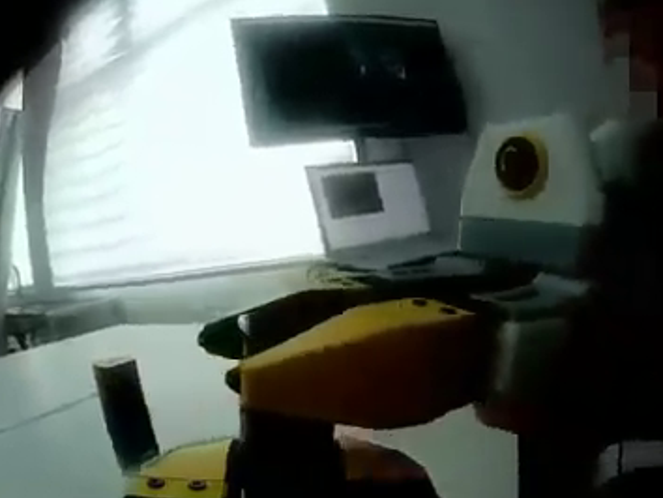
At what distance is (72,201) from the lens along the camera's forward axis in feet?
5.859

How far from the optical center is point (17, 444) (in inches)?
12.38

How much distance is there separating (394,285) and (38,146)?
261.9 centimetres

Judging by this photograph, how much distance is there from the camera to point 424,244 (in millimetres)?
1124

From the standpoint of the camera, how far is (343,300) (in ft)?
0.399

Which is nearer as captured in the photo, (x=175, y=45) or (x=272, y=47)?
(x=272, y=47)

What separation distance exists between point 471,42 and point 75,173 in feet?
6.349

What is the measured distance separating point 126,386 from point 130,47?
1919mm

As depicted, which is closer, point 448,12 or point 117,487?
point 117,487

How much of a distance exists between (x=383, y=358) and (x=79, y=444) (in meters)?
0.429

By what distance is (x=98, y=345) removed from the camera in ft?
2.924

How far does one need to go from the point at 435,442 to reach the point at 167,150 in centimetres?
154.9

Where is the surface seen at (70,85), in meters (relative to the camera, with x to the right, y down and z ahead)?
(-1.448, -0.977, 1.769)

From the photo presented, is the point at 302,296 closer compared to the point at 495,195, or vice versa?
the point at 302,296

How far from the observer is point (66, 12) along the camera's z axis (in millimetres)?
1794

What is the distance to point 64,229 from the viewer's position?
5.994 ft

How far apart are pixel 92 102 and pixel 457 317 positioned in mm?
2182

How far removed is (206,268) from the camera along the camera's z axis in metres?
1.475

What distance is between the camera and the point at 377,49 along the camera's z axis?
38.14 inches

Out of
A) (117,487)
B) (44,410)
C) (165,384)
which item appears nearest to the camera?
(117,487)

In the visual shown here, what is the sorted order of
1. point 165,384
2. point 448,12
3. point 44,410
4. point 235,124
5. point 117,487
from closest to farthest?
point 117,487 → point 44,410 → point 165,384 → point 448,12 → point 235,124

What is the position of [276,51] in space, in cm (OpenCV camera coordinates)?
(-12.1, -49.2, 89.2)

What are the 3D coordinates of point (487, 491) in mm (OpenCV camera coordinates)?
(119, 167, 228)
